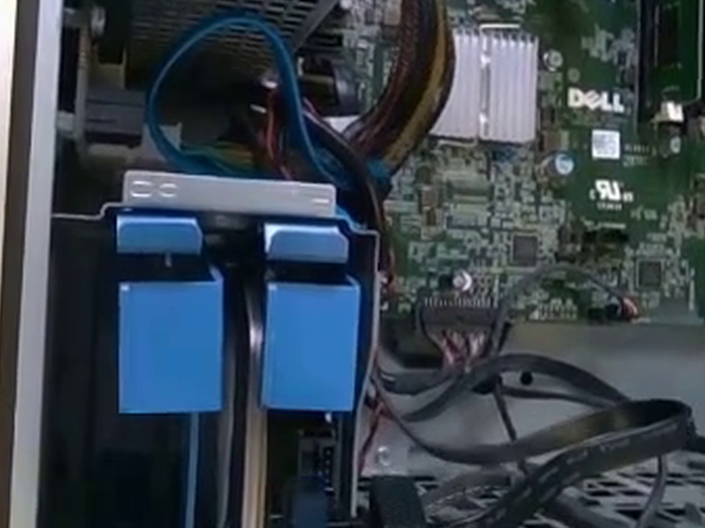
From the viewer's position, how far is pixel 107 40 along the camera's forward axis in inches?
7.34

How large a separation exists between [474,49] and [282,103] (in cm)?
12.1

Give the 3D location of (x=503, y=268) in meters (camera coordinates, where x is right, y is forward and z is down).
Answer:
(0.059, 0.334, 0.002)

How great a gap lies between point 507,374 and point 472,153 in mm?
92

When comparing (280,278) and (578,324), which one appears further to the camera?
(578,324)

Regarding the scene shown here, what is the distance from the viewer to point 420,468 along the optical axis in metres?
0.325

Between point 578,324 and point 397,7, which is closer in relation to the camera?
point 397,7

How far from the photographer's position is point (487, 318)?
330mm

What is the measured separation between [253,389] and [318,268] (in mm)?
29

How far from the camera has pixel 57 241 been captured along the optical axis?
0.554 feet

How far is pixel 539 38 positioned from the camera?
339 millimetres

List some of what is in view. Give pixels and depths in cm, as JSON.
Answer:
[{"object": "disk", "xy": [309, 345], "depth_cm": 17.2}]

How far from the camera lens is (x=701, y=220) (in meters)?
0.362

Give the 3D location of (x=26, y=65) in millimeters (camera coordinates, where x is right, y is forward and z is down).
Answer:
(-60, 146, -36)

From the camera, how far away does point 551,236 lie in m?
0.341

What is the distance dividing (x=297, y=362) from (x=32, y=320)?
0.177 feet

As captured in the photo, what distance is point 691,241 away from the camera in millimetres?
361

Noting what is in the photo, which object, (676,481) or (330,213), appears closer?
(330,213)
